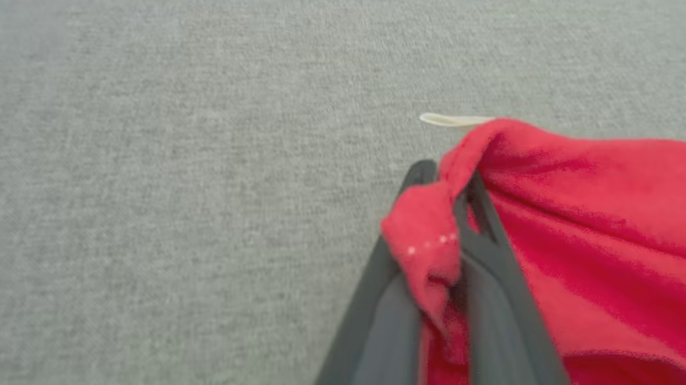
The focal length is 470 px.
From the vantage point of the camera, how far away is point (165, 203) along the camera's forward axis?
0.148 meters

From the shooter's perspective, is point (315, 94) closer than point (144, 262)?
No

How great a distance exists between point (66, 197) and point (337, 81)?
95mm

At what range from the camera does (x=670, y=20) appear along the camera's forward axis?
0.686 feet

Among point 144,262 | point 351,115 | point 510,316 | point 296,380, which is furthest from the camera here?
point 351,115

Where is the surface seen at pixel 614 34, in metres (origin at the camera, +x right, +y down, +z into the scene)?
(0.132, -0.077, 0.199)

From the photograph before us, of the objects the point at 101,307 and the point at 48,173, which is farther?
the point at 48,173

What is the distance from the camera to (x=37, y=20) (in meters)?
0.211

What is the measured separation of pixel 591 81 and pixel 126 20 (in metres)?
0.201

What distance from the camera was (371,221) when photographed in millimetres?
141

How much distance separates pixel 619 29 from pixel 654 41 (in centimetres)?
1.8

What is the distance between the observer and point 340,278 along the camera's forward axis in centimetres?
13.1

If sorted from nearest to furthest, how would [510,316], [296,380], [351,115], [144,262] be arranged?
[510,316] → [296,380] → [144,262] → [351,115]

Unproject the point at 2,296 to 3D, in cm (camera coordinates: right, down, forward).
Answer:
(-8.6, 2.6, 13.4)

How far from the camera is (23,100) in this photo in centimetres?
17.7

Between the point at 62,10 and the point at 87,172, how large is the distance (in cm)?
10.4

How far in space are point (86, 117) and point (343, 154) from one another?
8.9cm

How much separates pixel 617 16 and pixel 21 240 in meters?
0.261

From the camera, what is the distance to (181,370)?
121mm

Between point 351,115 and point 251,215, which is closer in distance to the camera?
point 251,215

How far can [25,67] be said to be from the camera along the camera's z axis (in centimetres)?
18.9

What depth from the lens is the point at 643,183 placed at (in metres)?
0.124

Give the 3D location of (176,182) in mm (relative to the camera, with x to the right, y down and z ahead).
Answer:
(-50, -4, 153)
